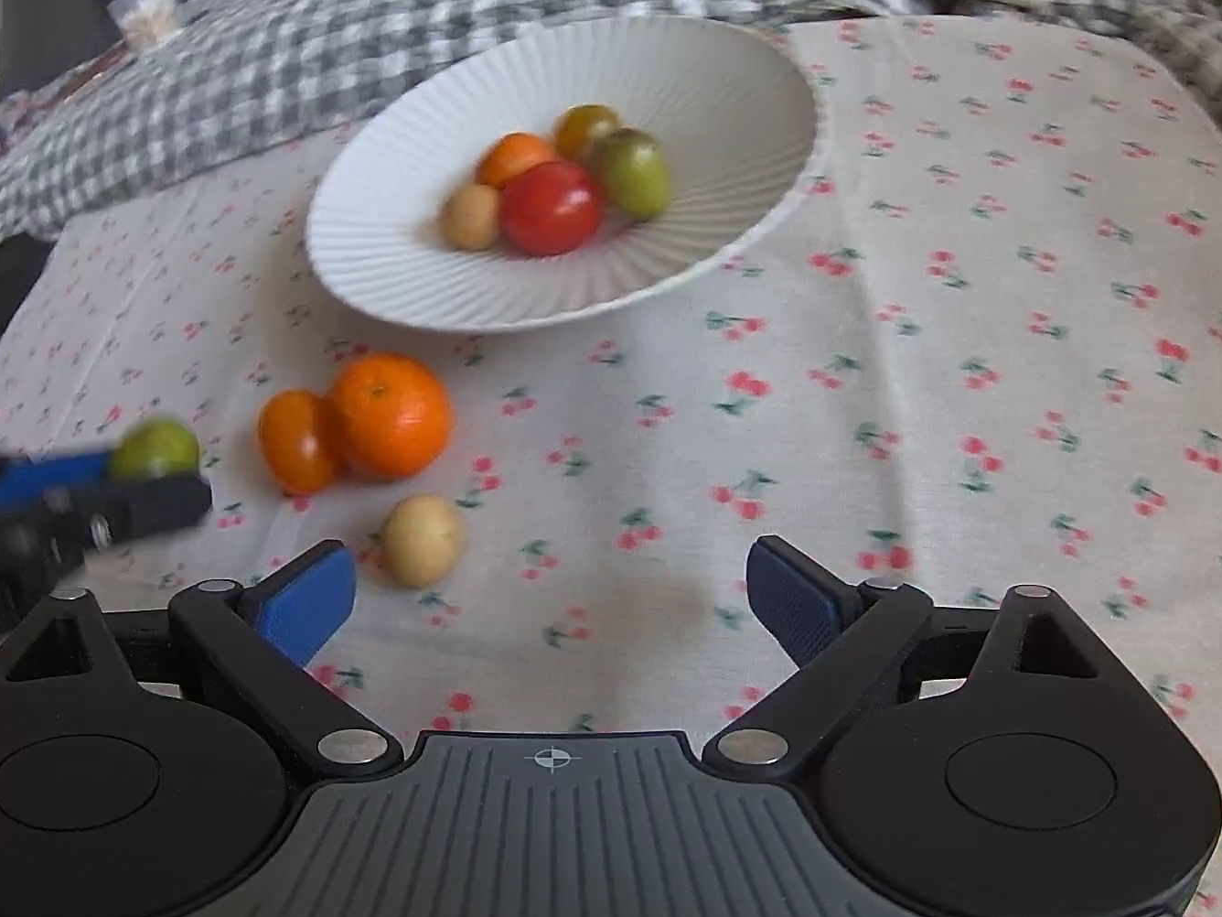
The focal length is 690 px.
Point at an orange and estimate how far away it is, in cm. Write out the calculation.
Position in the image: (388, 404)
Edge pixels: (379, 353), (405, 477)
Size in pixels = √((405 - 379)² + (477 - 353)²) = 127 px
Actual size ≈ 4.1 cm
Distance from the camera = focal length · actual size / size in pixels = 690 · 4.1 / 127 = 22.3 cm
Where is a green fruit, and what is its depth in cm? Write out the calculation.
Position in the image: (632, 173)
Edge pixels: (617, 130), (647, 219)
Size in pixels = √((647 - 617)² + (219 - 130)²) = 94 px
Actual size ≈ 3.6 cm
Distance from the camera = focal length · actual size / size in pixels = 690 · 3.6 / 94 = 26.4 cm
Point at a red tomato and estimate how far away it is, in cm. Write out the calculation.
Position in the image: (551, 206)
Edge pixels: (503, 233), (595, 187)
Size in pixels = √((595 - 503)² + (233 - 187)²) = 103 px
Actual size ≈ 3.9 cm
Distance from the camera = focal length · actual size / size in pixels = 690 · 3.9 / 103 = 26.1 cm
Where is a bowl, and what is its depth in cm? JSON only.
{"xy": [734, 111], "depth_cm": 26.0}
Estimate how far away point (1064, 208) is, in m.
0.21
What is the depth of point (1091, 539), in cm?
14.3
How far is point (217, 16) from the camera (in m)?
0.55
